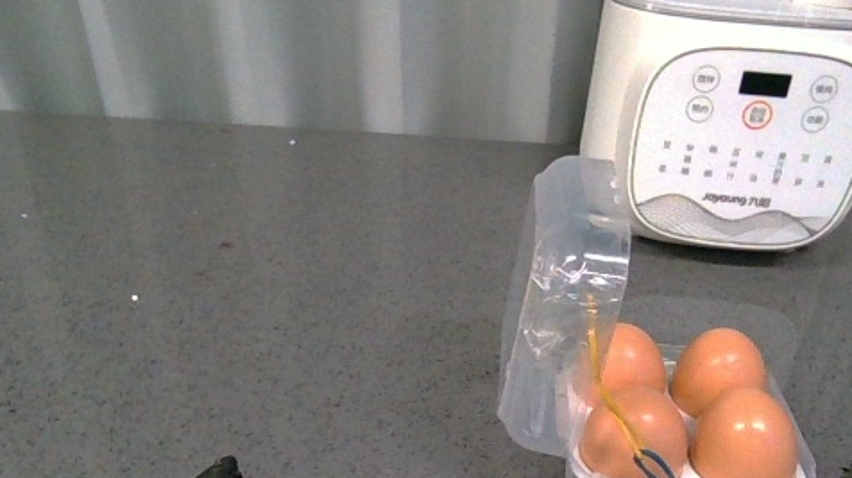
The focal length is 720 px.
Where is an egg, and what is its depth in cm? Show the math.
Location: (745, 448)
Endpoints: (693, 439), (795, 439)
Apparent size = 795 - 693 = 102 px
Actual size ≈ 3.8 cm
Distance from the camera = focal length * actual size / apparent size = 720 * 3.8 / 102 = 26.8 cm
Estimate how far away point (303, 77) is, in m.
0.734
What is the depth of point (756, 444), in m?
0.273
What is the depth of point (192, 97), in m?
0.749
